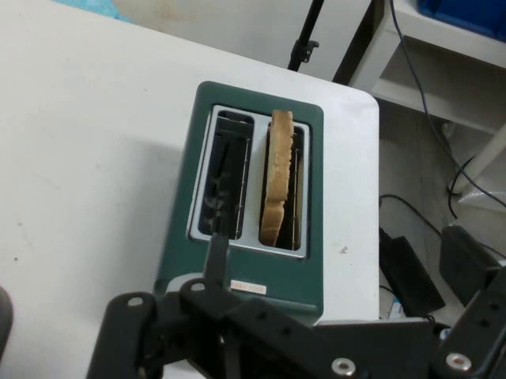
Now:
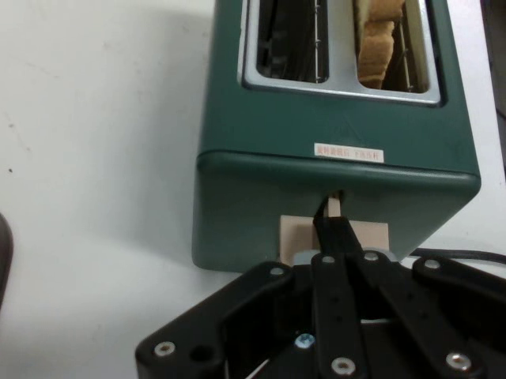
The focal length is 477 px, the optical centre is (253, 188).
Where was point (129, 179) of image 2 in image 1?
[103, 272]
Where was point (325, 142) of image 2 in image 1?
[232, 279]
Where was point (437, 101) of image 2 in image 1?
[304, 256]
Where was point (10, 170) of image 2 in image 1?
[16, 259]
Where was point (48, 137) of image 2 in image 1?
[46, 235]
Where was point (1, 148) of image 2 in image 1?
[10, 241]
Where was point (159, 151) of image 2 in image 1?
[128, 251]
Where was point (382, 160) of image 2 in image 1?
[264, 293]
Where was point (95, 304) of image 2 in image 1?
[68, 367]
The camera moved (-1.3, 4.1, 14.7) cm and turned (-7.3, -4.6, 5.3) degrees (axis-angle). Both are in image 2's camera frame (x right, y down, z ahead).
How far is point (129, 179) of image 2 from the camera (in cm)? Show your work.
Same point in image 1: (103, 272)
Lens distortion: small
Without the rotation = (103, 272) rotated by (7.3, 4.6, -5.3) degrees = (151, 221)
Parallax in y = 221 - 179 = 42 px
Pixels from centre = 221 - 188 = 33 px
Depth = (focal length * move down - pixels from centre * move ahead) / parallax = (477 * 4.1 - 33 * 14.7) / 42 = (1955.7 - 485.1) / 42 = 1470.6 / 42 = 35.0 cm
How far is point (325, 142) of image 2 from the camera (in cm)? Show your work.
Same point in image 1: (232, 279)
Lens distortion: small
Without the rotation = (232, 279) rotated by (7.3, 4.6, -5.3) degrees = (276, 217)
Parallax in y = 217 - 142 = 75 px
Pixels from centre = 217 - 188 = 29 px
Depth = (focal length * move down - pixels from centre * move ahead) / parallax = (477 * 4.1 - 29 * 14.7) / 75 = (1955.7 - 426.3) / 75 = 1529.4 / 75 = 20.4 cm
